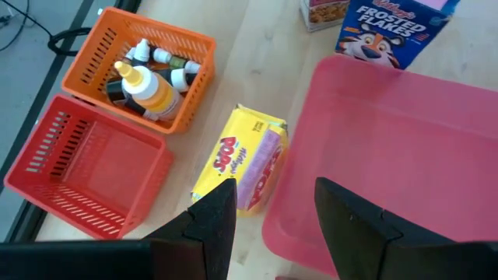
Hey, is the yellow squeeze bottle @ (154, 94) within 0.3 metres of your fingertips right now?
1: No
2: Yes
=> 2
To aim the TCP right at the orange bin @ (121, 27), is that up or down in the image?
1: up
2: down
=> 1
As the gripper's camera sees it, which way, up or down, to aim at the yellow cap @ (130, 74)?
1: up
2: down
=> 1
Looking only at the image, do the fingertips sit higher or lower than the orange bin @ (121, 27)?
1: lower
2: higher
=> 1
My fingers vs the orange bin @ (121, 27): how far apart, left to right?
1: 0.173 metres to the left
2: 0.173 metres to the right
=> 1
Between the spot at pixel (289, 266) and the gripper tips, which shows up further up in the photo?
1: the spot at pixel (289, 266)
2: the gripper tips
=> 2
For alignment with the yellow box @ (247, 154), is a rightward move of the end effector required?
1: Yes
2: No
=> 2
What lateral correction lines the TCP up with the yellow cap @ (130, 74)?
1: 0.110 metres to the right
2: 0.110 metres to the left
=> 2
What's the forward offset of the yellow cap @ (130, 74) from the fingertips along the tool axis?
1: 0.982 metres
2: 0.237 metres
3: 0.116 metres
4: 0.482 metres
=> 3
